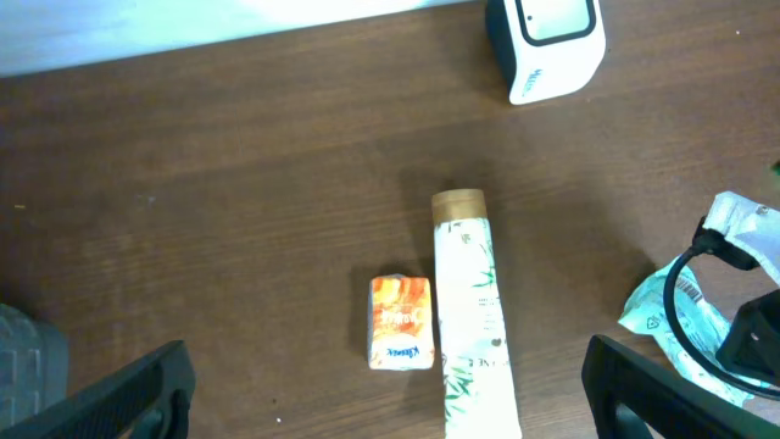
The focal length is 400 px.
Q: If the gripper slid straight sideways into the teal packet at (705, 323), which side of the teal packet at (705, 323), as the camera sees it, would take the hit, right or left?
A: Left.
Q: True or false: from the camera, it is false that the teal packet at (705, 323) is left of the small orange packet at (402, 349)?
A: True.
